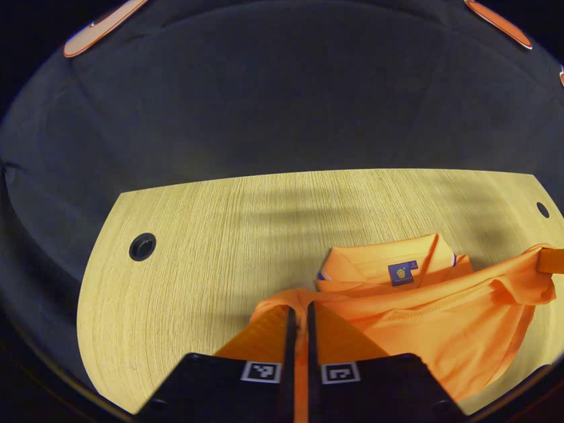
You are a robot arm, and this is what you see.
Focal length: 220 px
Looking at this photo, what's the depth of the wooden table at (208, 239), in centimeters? 28.8
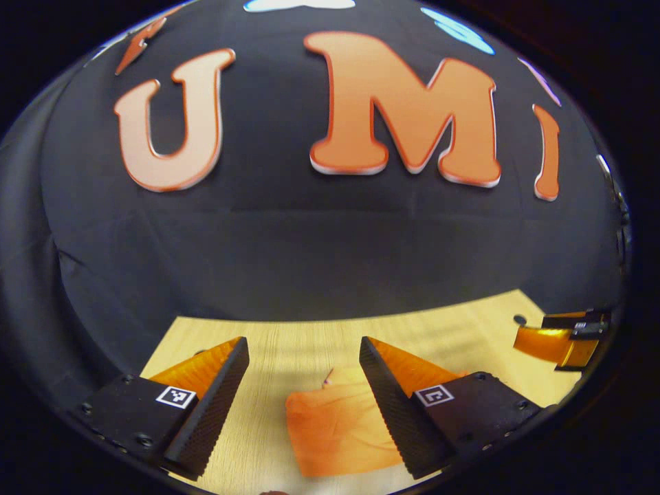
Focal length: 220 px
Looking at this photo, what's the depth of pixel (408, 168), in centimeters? 31.2
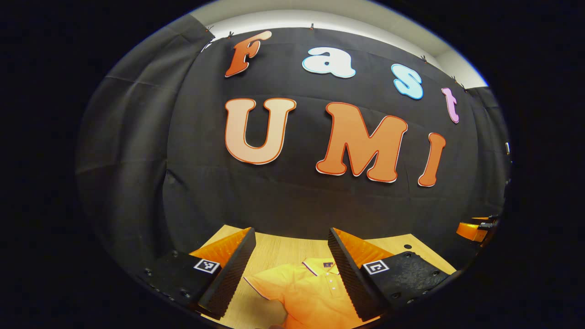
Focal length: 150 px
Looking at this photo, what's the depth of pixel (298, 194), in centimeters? 59.2
